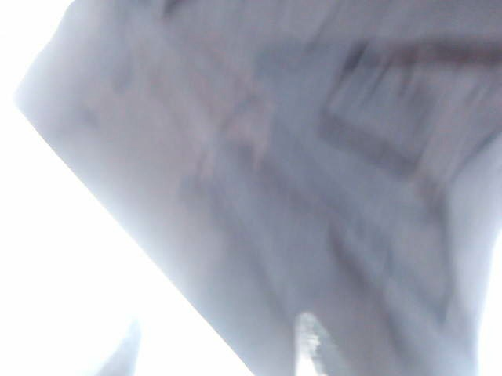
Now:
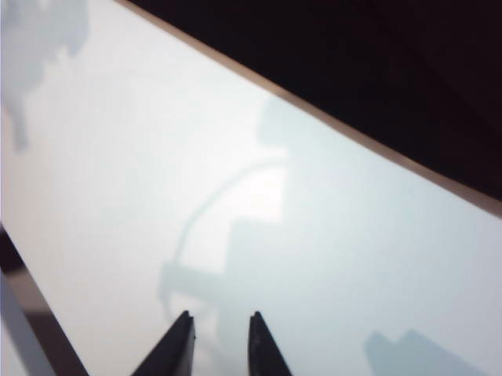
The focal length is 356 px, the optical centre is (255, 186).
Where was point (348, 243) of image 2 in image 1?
out of view
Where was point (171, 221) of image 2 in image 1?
out of view
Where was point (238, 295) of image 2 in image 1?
out of view
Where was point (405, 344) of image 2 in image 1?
out of view
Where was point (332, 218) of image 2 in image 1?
out of view
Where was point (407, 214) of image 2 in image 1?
out of view
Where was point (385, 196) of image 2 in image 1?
out of view
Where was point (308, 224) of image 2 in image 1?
out of view
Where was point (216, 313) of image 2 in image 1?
out of view
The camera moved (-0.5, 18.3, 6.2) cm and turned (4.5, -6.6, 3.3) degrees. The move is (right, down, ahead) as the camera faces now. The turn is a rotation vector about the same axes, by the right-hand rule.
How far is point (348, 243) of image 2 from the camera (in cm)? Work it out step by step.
Match in image 1: out of view, so can't triangulate
Estimated depth ≈ 16.5 cm
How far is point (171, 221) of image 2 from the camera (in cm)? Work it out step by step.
Match in image 1: out of view, so can't triangulate
Estimated depth ≈ 21.7 cm
